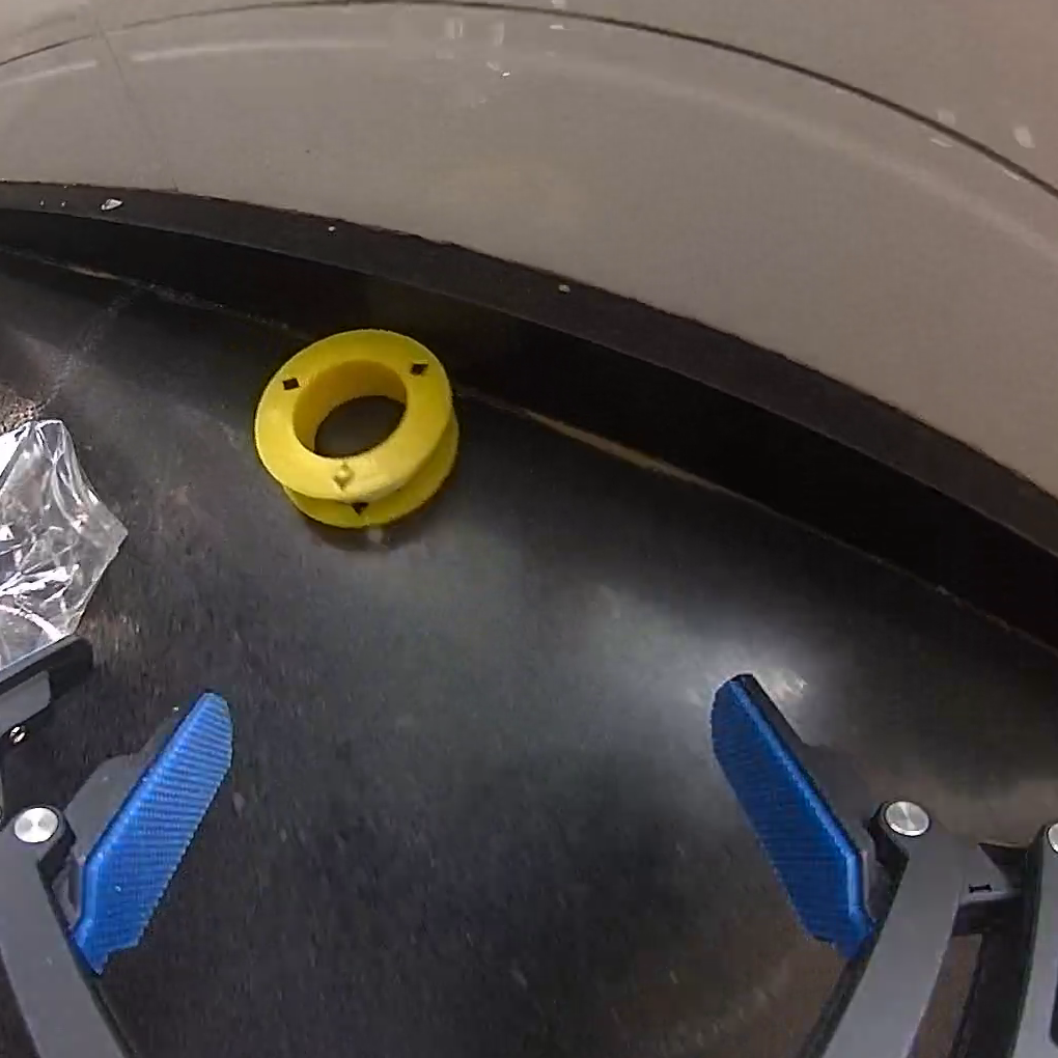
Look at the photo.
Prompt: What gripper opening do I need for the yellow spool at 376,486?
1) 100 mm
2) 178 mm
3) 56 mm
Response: 3)

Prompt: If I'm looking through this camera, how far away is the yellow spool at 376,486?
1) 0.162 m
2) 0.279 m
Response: 1)

